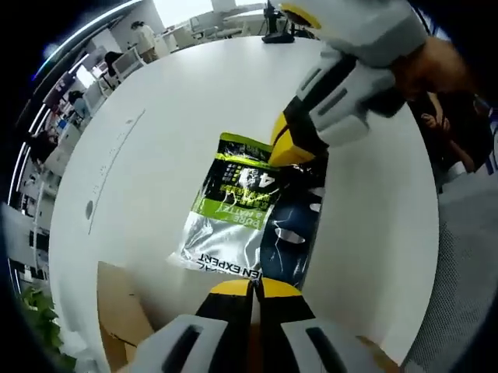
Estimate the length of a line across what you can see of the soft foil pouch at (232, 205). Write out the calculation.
Actual span ≈ 7.3 cm
Opposite edges: (196, 196), (269, 215)
Span in the image = sqrt((269 - 196)^2 + (215 - 196)^2) = 75 px
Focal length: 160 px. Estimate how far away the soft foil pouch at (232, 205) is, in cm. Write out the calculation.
Depth = focal length * actual span / span in the image = 160 * 7.3 / 75 = 15.6 cm
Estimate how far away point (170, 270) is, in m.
0.149
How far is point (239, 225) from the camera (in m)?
0.143
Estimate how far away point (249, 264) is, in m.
0.134
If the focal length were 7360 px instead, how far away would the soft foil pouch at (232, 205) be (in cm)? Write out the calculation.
Depth = focal length * actual span / span in the image = 7360 * 7.3 / 75 = 716.4 cm
